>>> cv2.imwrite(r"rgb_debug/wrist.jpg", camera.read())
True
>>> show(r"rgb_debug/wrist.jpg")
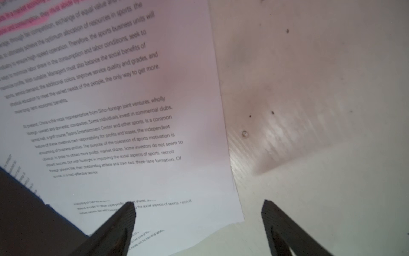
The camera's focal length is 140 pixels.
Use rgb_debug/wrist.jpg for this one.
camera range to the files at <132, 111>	11.0cm
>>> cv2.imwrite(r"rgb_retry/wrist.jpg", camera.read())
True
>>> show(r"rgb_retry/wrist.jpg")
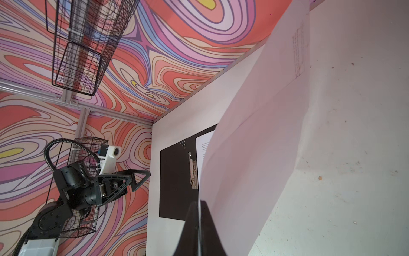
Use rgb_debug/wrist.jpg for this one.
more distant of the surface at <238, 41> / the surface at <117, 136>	the surface at <117, 136>
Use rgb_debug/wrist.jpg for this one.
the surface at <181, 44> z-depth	8.9cm
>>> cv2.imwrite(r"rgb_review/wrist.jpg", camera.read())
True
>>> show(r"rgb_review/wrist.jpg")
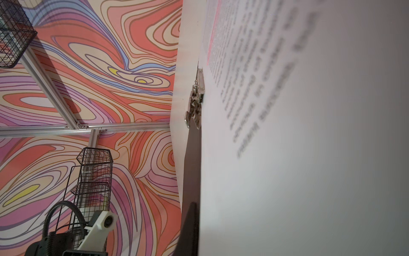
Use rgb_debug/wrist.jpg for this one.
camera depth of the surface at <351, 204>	11.0cm
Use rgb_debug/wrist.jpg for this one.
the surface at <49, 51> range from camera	10.3cm
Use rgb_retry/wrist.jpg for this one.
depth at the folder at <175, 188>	65.3cm
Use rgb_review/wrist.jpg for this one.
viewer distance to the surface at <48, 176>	59.5cm
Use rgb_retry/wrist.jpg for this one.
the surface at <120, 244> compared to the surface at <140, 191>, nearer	the surface at <120, 244>
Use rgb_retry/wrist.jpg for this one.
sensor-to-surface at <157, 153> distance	83.9cm
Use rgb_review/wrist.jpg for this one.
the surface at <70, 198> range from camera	56.6cm
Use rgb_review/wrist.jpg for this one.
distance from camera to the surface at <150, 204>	62.2cm
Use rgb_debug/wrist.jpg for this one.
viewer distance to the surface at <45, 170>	14.9cm
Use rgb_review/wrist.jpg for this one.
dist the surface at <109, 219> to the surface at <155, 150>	45.0cm
